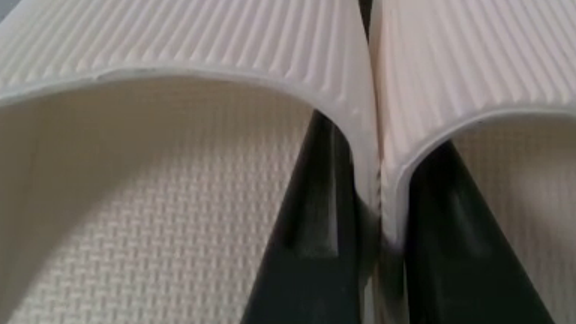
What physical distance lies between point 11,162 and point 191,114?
47 millimetres

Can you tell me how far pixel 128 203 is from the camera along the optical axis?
14.0cm

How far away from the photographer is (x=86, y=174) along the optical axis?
144 mm

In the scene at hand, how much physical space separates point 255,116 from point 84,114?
48 millimetres

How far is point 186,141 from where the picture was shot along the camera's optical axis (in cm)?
14.9

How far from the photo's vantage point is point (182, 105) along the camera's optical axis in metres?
0.149

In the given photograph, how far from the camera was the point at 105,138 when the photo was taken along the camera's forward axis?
0.484ft

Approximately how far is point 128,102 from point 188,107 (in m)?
0.017

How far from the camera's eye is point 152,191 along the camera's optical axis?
0.466 feet

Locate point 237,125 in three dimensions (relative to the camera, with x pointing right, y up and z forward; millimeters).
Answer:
(-15, 11, 150)

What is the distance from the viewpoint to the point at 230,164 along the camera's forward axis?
14.5cm

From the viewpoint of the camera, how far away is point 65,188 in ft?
0.462

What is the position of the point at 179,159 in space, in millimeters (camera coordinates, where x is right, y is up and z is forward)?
(-31, 1, 147)

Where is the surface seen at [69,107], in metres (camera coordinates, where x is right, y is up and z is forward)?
(-0.061, 0.016, 0.145)

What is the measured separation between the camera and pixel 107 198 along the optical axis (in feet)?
0.460
